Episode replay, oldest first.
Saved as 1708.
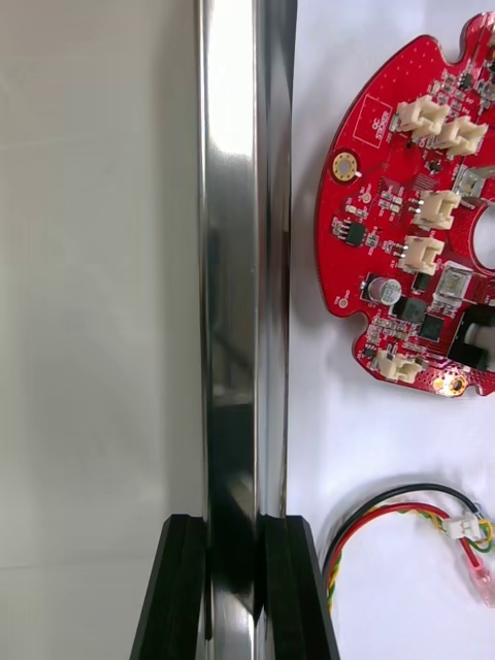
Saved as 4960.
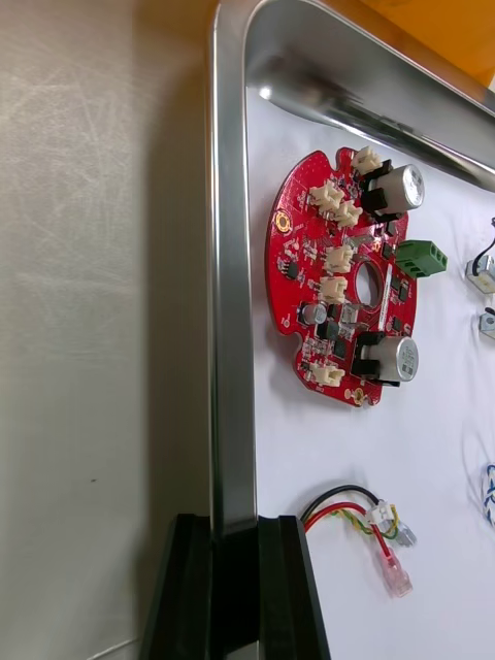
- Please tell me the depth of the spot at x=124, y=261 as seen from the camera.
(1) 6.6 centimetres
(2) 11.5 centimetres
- (2) 11.5 centimetres
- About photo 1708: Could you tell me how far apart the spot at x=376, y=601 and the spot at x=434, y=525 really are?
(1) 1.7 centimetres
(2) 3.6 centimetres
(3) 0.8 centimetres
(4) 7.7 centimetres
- (2) 3.6 centimetres
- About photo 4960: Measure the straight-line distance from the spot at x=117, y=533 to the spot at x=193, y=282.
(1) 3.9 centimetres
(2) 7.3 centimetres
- (2) 7.3 centimetres
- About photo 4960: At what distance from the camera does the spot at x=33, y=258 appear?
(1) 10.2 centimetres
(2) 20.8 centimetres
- (1) 10.2 centimetres
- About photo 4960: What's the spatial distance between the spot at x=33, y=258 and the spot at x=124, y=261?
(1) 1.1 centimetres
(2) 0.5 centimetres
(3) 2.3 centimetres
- (3) 2.3 centimetres
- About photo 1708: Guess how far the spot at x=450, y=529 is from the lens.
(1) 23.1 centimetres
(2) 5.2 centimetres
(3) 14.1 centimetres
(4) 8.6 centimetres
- (3) 14.1 centimetres
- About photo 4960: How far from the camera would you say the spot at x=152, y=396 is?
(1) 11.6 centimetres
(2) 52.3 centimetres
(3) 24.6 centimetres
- (1) 11.6 centimetres
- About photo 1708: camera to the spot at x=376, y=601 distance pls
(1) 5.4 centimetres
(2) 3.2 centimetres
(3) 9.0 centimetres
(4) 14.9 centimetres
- (4) 14.9 centimetres
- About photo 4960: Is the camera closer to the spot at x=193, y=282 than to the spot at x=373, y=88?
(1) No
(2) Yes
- (2) Yes
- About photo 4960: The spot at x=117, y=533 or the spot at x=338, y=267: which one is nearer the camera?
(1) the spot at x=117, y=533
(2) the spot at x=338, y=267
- (1) the spot at x=117, y=533
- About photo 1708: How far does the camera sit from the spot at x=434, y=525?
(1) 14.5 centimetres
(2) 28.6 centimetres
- (1) 14.5 centimetres
